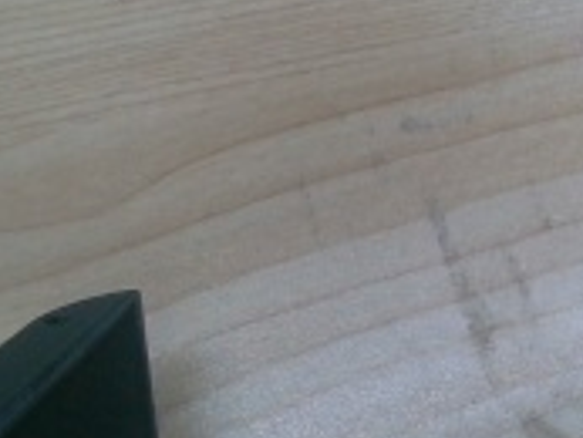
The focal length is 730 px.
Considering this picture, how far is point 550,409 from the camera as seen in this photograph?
0.350 feet

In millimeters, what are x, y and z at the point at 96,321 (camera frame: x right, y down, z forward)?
(-20, 11, 82)

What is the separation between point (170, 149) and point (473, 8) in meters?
0.064

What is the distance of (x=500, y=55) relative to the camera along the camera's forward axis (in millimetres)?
137

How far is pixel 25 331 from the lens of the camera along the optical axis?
0.082 meters

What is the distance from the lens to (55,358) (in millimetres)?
74

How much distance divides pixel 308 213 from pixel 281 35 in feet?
0.123

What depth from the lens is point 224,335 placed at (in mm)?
118

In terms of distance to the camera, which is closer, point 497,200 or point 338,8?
point 497,200

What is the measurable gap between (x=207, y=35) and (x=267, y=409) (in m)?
0.072

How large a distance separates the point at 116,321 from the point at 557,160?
82 millimetres

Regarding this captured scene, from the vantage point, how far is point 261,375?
11.4 centimetres

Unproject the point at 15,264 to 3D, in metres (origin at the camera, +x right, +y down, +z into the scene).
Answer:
(-0.044, 0.008, 0.126)

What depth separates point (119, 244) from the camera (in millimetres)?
126

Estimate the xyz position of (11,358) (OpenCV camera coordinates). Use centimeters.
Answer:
(-2.7, 1.4, 7.6)

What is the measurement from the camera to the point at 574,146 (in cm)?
12.7

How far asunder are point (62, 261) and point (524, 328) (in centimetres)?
7.6

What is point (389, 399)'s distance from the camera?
110mm

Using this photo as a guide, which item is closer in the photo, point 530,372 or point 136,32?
point 530,372

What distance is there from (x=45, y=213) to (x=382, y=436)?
0.220 feet

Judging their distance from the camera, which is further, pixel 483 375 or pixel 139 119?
pixel 139 119
